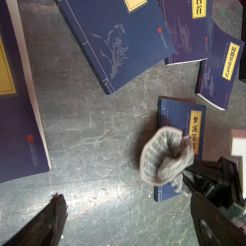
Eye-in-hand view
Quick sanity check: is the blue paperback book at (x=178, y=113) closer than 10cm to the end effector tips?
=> no
